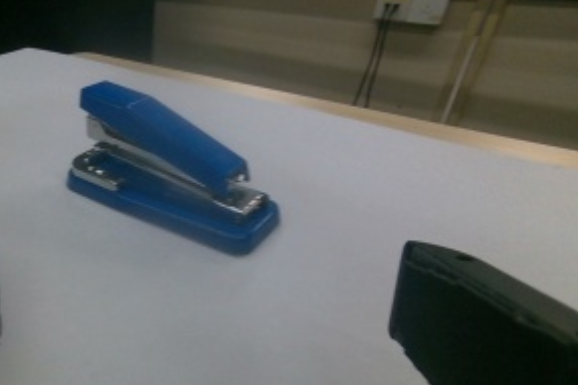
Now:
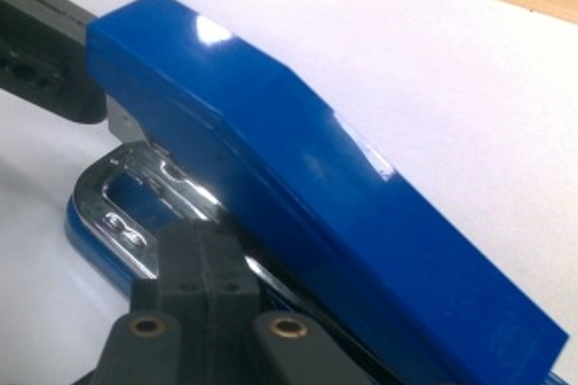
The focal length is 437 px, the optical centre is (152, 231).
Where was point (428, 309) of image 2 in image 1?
[196, 151]
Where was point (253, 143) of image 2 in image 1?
[138, 113]
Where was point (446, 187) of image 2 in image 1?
hidden
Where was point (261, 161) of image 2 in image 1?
[141, 117]
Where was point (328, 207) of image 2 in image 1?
[163, 128]
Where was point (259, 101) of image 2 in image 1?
[140, 103]
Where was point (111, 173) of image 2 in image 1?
[87, 155]
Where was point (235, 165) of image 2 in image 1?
[133, 121]
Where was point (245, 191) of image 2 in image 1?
[138, 130]
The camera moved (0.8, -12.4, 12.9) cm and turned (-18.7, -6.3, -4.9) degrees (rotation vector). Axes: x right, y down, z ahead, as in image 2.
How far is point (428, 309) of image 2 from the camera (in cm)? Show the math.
Same point in image 1: (196, 151)
Lens distortion: small
With the camera's turn undone = (196, 151) rotated by (18.7, 6.3, 4.9) degrees = (269, -8)
Disparity in y = -8 - 309 = -317 px
Pixels from centre = -8 - 231 = -239 px
Depth = (focal length * move down - pixels from centre * move ahead) / disparity = (437 * (-12.4) - (-239) * 12.9) / (-317) = (-5418.8 - (-3083.1)) / (-317) = -2335.7 / (-317) = 7.4 cm
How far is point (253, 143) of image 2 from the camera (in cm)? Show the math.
Same point in image 1: (138, 113)
Lens distortion: small
With the camera's turn undone = (138, 113) rotated by (18.7, 6.3, 4.9) degrees = (207, -61)
Disparity in y = -61 - 143 = -204 px
Pixels from centre = -61 - 231 = -292 px
Depth = (focal length * move down - pixels from centre * move ahead) / disparity = (437 * (-12.4) - (-292) * 12.9) / (-204) = (-5418.8 - (-3766.8)) / (-204) = -1652 / (-204) = 8.1 cm
